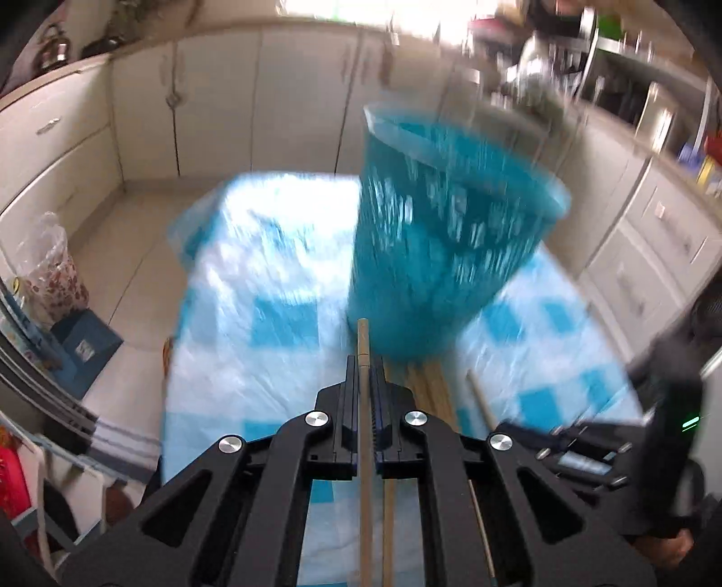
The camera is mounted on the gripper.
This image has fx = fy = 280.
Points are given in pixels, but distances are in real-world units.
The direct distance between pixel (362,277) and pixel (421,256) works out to 5.5cm.
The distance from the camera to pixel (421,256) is 13.5cm.
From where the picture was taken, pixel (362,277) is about 18.1cm away.
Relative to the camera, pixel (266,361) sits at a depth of 18.7cm.
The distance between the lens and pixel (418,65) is 69.1cm.
